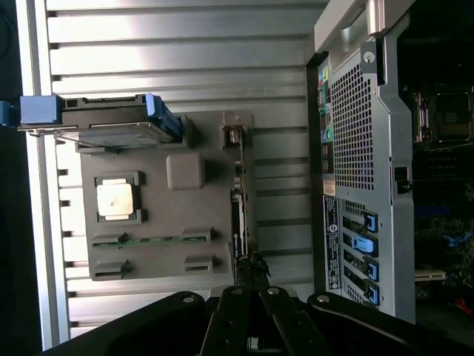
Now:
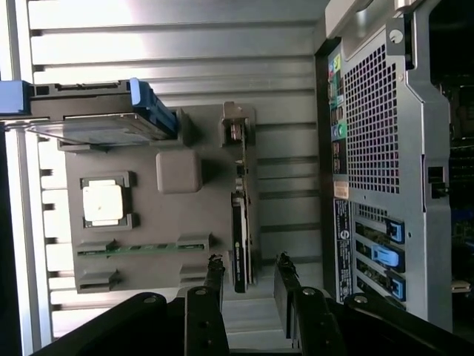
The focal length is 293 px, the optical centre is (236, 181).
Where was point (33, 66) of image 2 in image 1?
[52, 76]
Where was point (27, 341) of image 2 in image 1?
[46, 326]
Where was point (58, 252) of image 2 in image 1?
[74, 244]
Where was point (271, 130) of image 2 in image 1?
[267, 133]
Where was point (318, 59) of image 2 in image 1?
[308, 70]
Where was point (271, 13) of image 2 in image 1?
[267, 28]
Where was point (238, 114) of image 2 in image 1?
[236, 122]
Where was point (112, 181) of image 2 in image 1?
[124, 180]
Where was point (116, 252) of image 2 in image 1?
[127, 244]
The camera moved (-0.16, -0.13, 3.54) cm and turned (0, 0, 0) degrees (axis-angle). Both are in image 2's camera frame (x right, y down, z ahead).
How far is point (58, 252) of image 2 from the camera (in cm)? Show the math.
In image 1: (74, 244)
Lens distortion: small
Corrected for the turn = (74, 244) rotated by (0, 0, 0) degrees = (74, 244)
Disparity in x = 74 − 58 = 16 px
Pixels from centre = 74 − 236 = -162 px
Depth = (focal length × move right − pixels from centre × move ahead) ÷ disparity = (293 × (-0.16) − (-162) × 3.54) ÷ 16 = (-46.88 − (-573.48)) ÷ 16 = 526.6 ÷ 16 = 32.9 cm
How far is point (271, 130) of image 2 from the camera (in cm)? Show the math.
In image 1: (267, 133)
Lens distortion: small
Corrected for the turn = (267, 133) rotated by (0, 0, 0) degrees = (267, 133)
Disparity in x = 267 − 271 = -4 px, too small to triangulate
Depth ≈ 34.1 cm
